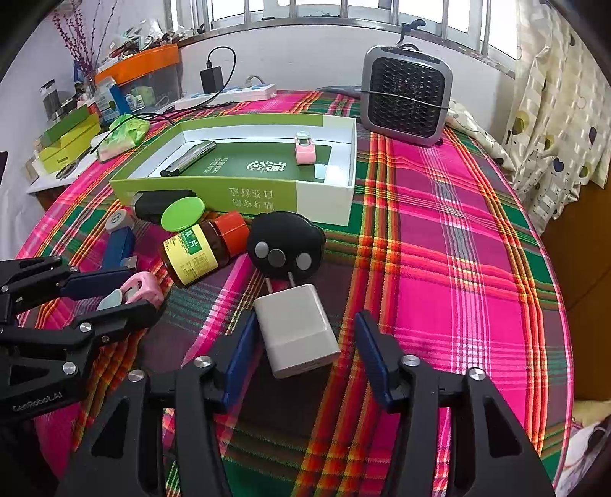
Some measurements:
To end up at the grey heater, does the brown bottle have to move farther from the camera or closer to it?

Farther.

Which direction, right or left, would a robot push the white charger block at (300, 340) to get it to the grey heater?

Right.

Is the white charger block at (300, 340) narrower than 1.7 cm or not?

No.

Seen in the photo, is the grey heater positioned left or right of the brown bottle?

Right.

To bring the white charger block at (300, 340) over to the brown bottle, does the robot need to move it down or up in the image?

Up.

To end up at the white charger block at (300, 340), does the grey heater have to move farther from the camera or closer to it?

Closer.

